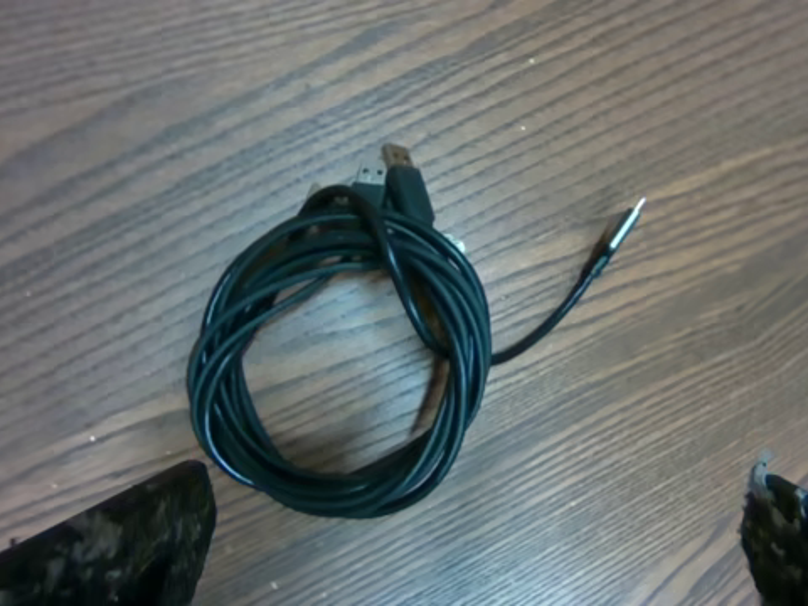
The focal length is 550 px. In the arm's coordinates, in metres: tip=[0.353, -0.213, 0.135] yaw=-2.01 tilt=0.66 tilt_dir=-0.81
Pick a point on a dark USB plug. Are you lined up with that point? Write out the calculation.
Dark USB plug: at (408, 192)
Going straight down, the gripper lands at: (393, 431)
Gap right in the image ≈ 0.000 m
Gap up in the image ≈ 0.097 m
Image right, in the arm's axes = (cos(yaw), sin(yaw)) = (cos(-2.01), sin(-2.01)) = (-0.425, -0.905)
Image up, in the arm's axes = (-sin(yaw), cos(yaw)) = (0.905, -0.425)
Move = gap right × image right + gap up × image up = 0.000 × (-0.425, -0.905) + 0.097 × (0.905, -0.425) = (0.088, -0.041) m
Goal = tip + move = (0.353, -0.213) + (0.088, -0.041) = (0.441, -0.254) m
Length of the move = √(0.088² + (-0.041)²) = 0.097 m
Lined up (within 0.02 m)? 0.097 ≥ 0.02, so no
